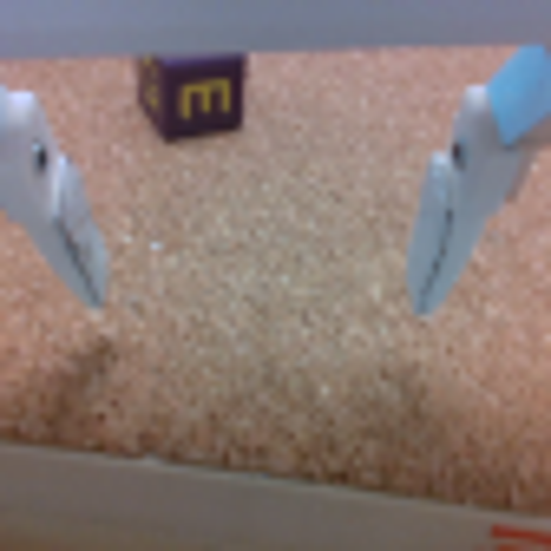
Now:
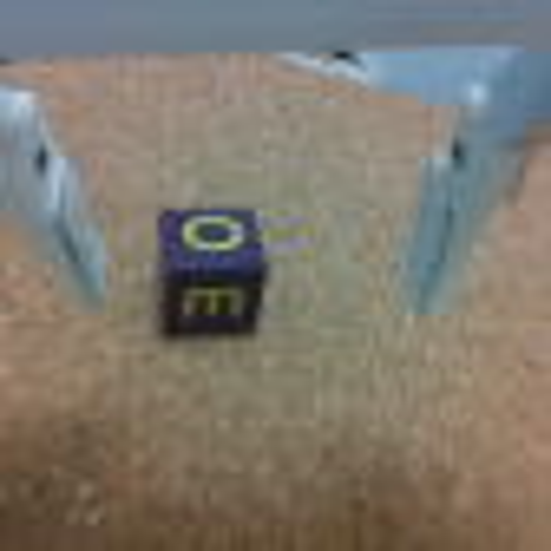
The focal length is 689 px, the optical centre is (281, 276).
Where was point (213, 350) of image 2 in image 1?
[212, 145]
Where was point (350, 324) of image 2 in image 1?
[318, 111]
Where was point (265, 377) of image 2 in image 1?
[263, 155]
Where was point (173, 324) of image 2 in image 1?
[172, 127]
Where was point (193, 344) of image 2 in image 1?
[193, 143]
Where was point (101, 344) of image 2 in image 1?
[114, 155]
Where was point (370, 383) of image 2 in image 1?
[350, 146]
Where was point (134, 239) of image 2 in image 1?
[105, 78]
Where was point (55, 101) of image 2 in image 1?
out of view
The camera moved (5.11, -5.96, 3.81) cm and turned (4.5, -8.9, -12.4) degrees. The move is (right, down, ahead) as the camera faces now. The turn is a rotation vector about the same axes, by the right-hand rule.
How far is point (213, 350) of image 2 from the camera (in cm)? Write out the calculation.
In image 1: (212, 145)
Lens distortion: small
Corrected for the turn = (212, 145) rotated by (-4.5, 8.9, 12.4) degrees = (342, 200)
Disparity in y = 200 - 350 = -150 px
Pixels from centre = 200 - 276 = -76 px
Depth = (focal length * move down - pixels from centre * move ahead) / disparity = (689 * (-5.96) - (-76) * 3.81) / (-150) = (-4106.44 - (-289.56)) / (-150) = -3816.88 / (-150) = 25.4 cm
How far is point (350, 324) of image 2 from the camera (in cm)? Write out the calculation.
In image 1: (318, 111)
Lens distortion: small
Corrected for the turn = (318, 111) rotated by (-4.5, 8.9, 12.4) degrees = (454, 187)
Disparity in y = 187 - 324 = -137 px
Pixels from centre = 187 - 276 = -89 px
Depth = (focal length * move down - pixels from centre * move ahead) / disparity = (689 * (-5.96) - (-89) * 3.81) / (-137) = (-4106.44 - (-339.09)) / (-137) = -3767.35 / (-137) = 27.5 cm
